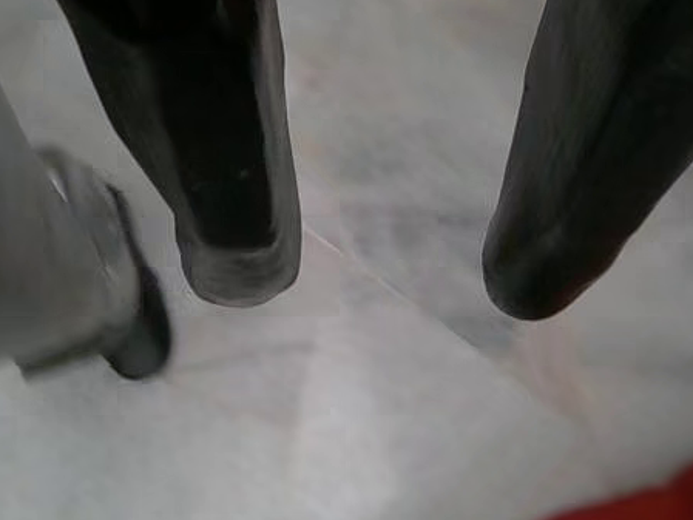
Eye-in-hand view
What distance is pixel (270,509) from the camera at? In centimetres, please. approx. 57.9 centimetres
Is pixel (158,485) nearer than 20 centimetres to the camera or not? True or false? false
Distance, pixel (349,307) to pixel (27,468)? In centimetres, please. approx. 33.5 centimetres
